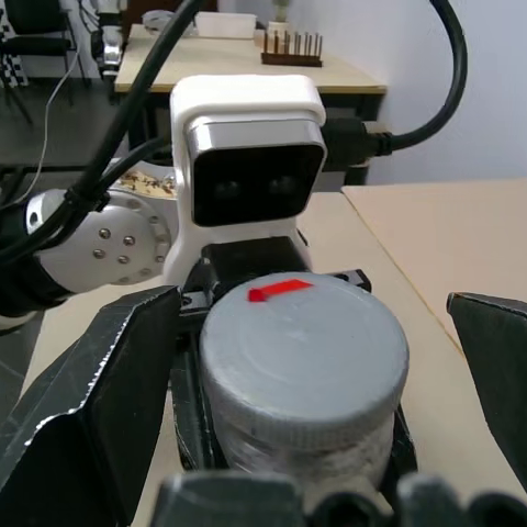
Q1. Give your best guess for how wide the grey ribbed lid near (306, 365) is. (Unit: mm) A rough figure will do. Digits only.
A1. 43

